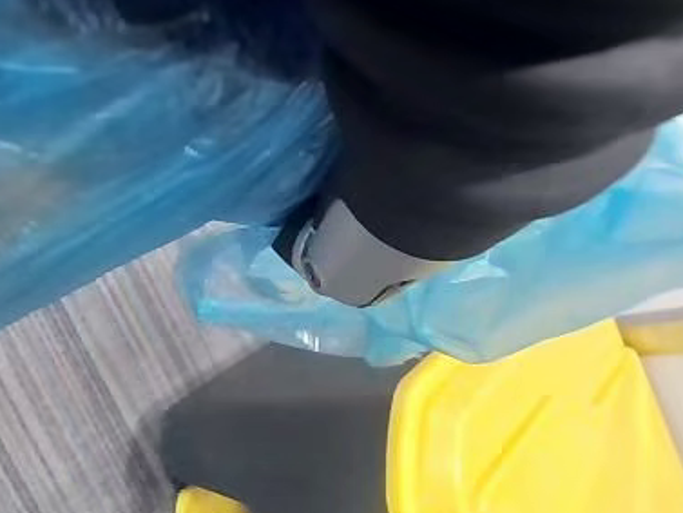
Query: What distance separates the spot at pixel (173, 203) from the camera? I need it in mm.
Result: 89 mm.
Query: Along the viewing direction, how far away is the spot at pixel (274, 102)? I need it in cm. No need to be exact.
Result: 8 cm.
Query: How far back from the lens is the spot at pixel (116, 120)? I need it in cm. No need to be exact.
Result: 8 cm.
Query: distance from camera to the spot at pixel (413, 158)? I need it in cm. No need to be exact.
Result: 6 cm.
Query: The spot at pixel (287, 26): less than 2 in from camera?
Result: No.
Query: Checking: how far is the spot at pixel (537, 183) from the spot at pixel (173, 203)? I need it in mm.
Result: 56 mm.
